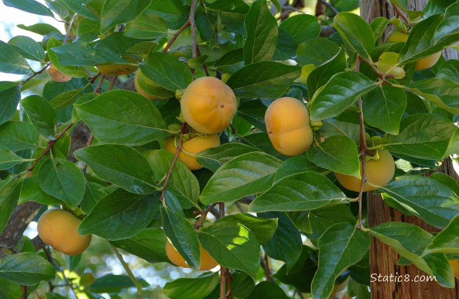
the ripe yellow persimmon at column 372, row 173 camera distance - 28.9 in
which nearer the green leaf at column 298, row 193 vs the thin twig at column 173, row 161 - the green leaf
viewer distance to the glossy green leaf at column 123, row 118 - 30.2 in
the spot at column 266, row 227 observed depth - 30.1 in
the spot at column 186, row 248 distance from viewpoint - 27.5 in
the spot at column 341, row 79 camera depth - 26.3 in
the spot at column 357, row 89 distance from viewpoint - 26.6 in
